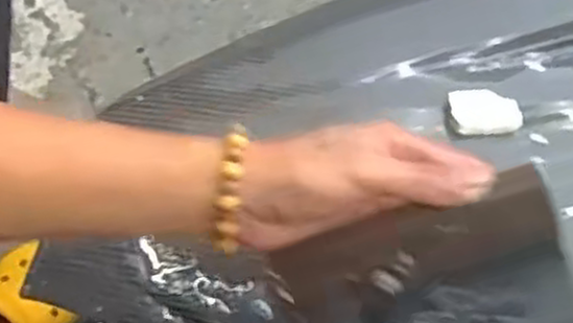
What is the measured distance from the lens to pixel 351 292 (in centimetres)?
45.8

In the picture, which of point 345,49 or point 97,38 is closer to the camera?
point 345,49

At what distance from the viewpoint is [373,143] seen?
1.454 ft

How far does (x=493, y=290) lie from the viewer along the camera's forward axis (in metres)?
0.437

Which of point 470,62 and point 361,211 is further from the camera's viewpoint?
point 470,62

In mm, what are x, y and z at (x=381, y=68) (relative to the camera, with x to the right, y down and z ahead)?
(72, -71, 635)

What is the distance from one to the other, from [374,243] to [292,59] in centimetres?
23.5

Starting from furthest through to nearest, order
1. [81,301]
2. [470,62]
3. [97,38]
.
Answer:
[97,38] > [470,62] > [81,301]

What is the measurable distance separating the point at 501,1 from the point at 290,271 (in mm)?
342

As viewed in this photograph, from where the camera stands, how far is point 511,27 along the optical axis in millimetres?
660

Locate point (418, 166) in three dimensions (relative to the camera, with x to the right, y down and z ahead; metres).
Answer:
(0.070, 0.003, 0.441)

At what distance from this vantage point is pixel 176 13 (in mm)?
1001

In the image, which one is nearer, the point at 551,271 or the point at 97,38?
the point at 551,271

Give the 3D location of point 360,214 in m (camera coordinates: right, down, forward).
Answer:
(0.040, 0.029, 0.448)

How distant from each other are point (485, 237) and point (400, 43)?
24.7 cm

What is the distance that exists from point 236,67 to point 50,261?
0.206 meters

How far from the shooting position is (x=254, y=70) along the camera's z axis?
0.637 metres

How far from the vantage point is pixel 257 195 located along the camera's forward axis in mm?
432

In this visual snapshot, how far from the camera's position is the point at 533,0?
68.3 centimetres

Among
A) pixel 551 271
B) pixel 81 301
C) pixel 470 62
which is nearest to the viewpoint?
pixel 551 271

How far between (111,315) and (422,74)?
29.0 centimetres

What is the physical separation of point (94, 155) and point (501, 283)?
222 millimetres

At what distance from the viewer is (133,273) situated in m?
0.552
